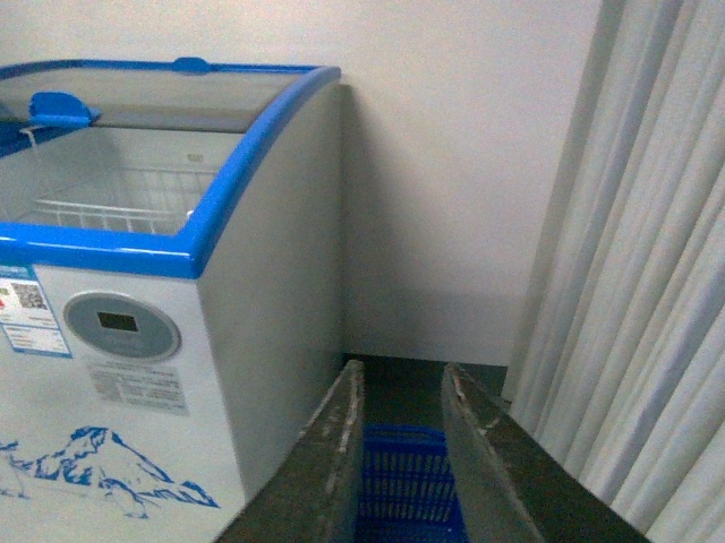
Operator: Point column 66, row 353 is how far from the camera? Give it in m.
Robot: The depth is 0.410m.
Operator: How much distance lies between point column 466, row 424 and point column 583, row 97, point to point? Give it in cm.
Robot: Approximately 74.8cm.
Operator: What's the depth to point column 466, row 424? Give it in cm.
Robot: Roughly 8.1cm from the viewpoint.
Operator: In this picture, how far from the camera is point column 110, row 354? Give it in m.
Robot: Somewhere near 0.401m.
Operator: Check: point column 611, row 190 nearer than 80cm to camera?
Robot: Yep
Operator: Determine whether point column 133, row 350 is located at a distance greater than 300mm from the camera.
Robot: Yep
